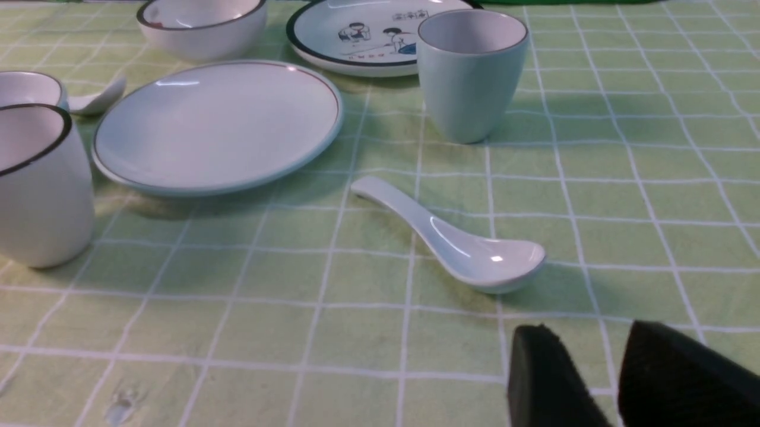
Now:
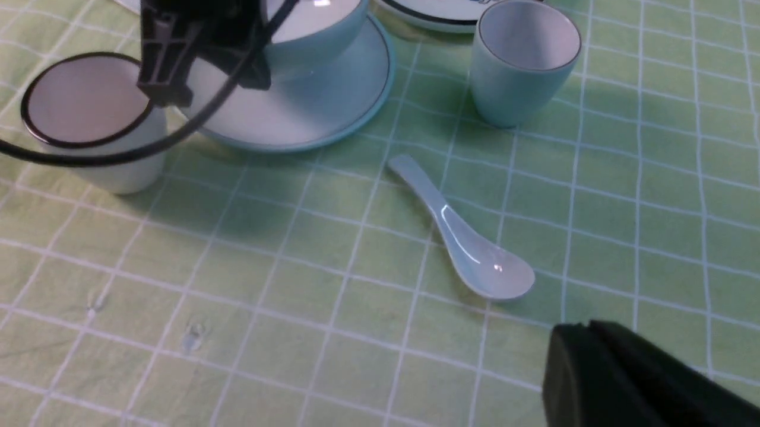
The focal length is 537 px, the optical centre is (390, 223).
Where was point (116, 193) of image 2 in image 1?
[36, 267]
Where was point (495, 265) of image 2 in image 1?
[493, 257]
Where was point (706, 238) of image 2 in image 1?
[728, 200]
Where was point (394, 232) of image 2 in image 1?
[370, 253]
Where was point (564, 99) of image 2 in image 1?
[528, 110]
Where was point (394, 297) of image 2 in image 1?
[381, 318]
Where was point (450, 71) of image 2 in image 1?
[405, 108]
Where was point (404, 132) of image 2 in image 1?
[365, 162]
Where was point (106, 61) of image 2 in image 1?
[18, 113]
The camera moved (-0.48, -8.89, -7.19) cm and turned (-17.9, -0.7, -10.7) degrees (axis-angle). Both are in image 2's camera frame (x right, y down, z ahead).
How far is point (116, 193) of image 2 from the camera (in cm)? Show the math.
Match in image 1: (36, 267)
Lens distortion: small
Corrected for the turn = (36, 267) rotated by (17.9, 0.7, 10.7) degrees = (44, 29)
Disparity in y = 29 - 193 = -164 px
Pixels from centre = 29 - 223 = -194 px
Depth = (focal length * move down - pixels from centre * move ahead) / disparity = (537 * (-8.89) - (-194) * (-7.19)) / (-164) = (-4773.93 - 1394.86) / (-164) = -6168.79 / (-164) = 37.6 cm
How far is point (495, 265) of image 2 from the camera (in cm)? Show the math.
Match in image 1: (493, 257)
Lens distortion: small
Corrected for the turn = (493, 257) rotated by (17.9, 0.7, 10.7) degrees = (510, 107)
Disparity in y = 107 - 265 = -158 px
Pixels from centre = 107 - 223 = -116 px
Depth = (focal length * move down - pixels from centre * move ahead) / disparity = (537 * (-8.89) - (-116) * (-7.19)) / (-158) = (-4773.93 - 834.04) / (-158) = -5607.97 / (-158) = 35.5 cm
